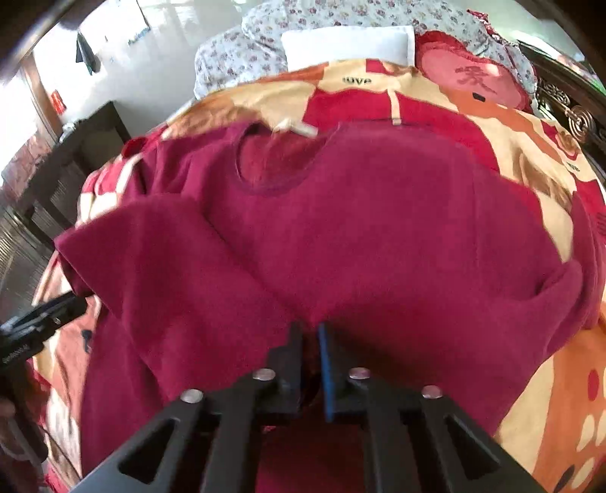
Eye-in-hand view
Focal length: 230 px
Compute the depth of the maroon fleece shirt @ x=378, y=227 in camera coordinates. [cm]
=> Estimated at 13.0 centimetres.
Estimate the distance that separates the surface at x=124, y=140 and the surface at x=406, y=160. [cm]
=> Roughly 194.5 centimetres in a straight line.
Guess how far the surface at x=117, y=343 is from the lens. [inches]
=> Around 5.8 inches.
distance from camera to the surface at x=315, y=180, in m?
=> About 0.153 metres.
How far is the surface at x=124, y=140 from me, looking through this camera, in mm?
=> Roughly 1149 millimetres from the viewpoint.
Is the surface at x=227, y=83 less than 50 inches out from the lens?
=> Yep
